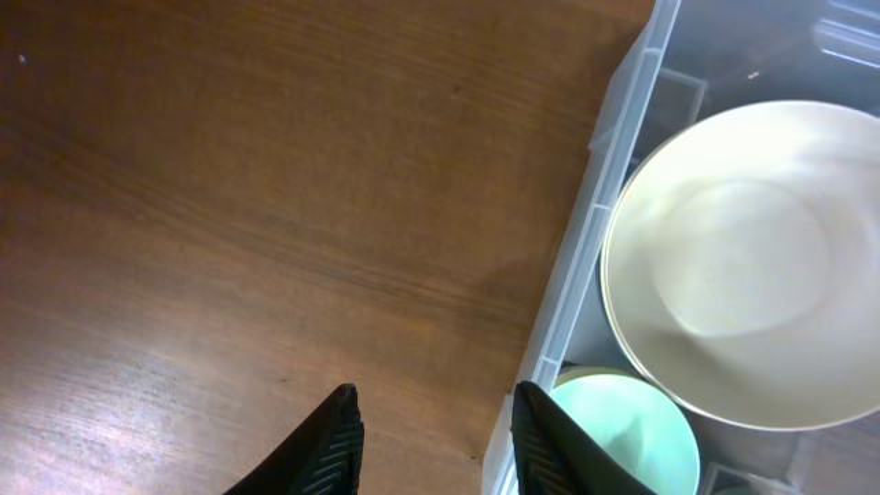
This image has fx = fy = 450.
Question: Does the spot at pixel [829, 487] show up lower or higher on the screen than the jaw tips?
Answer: lower

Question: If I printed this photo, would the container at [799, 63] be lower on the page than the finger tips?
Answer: no

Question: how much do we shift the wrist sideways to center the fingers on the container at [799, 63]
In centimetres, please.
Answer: right by 22.8 centimetres

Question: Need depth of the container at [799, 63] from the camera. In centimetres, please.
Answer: 28.2 centimetres

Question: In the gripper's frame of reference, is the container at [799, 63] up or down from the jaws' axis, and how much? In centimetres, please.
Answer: up by 5.4 centimetres

